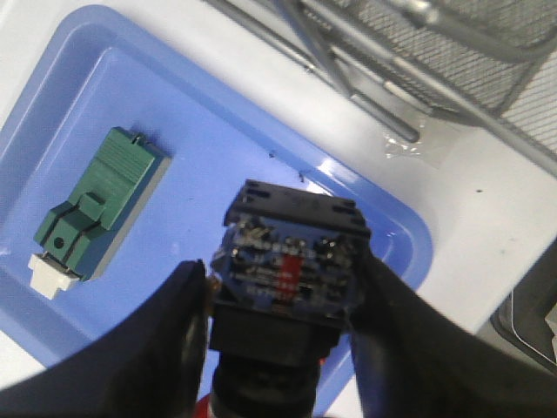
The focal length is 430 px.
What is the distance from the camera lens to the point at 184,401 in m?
0.101

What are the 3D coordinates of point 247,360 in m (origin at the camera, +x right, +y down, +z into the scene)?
(-0.008, 0.044, 0.111)

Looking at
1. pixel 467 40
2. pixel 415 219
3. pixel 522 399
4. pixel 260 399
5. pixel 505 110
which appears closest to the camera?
pixel 522 399

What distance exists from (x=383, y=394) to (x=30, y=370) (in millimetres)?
396

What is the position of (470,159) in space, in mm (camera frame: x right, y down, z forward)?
(136, -21, 305)

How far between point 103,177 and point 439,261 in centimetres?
25.7

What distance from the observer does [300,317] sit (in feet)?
0.352

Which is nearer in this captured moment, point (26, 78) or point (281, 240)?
point (281, 240)

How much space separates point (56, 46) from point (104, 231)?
14.6 centimetres

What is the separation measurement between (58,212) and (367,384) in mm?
283

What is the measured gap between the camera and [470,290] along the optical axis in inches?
12.10

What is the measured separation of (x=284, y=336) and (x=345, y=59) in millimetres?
185

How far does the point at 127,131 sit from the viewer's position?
0.329 meters

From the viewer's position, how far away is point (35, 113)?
1.110 feet

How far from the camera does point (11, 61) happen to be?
37.1cm

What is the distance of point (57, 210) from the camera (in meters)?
0.318

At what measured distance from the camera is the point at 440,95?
19.0cm

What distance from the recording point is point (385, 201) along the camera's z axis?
11.35 inches

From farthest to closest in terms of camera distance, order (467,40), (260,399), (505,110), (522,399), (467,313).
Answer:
(467,313)
(505,110)
(467,40)
(260,399)
(522,399)

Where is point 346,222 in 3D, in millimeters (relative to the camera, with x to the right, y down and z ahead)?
(18, 9, 111)

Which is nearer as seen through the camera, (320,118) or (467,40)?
(467,40)

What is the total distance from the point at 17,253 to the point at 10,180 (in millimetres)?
67

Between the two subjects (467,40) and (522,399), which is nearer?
(522,399)
